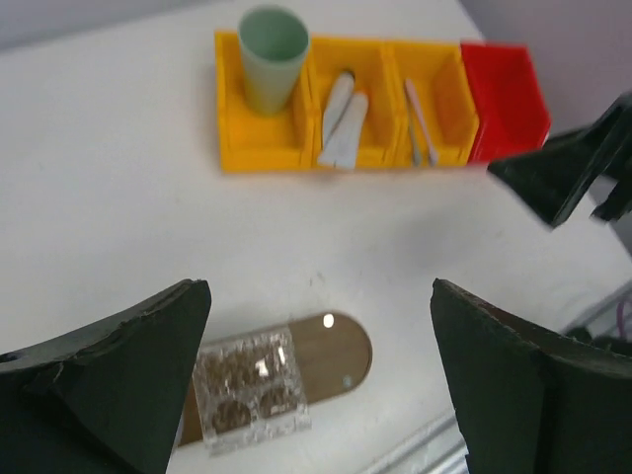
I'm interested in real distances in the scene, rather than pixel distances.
The spot at x=486, y=140 and the spot at x=26, y=279 are 68.3cm apart.
The front-to-back separation from the spot at x=75, y=213 back to the spot at x=486, y=140 is 15.1cm.
The camera is separated from the spot at x=170, y=97 by 55.2cm.
Of the spot at x=161, y=432 and the spot at x=429, y=376, nearest the camera position is the spot at x=161, y=432.
The spot at x=93, y=77 is at a depth of 53.8cm.
From the viewpoint of this photo, the spot at x=26, y=279 is 45.3cm away.
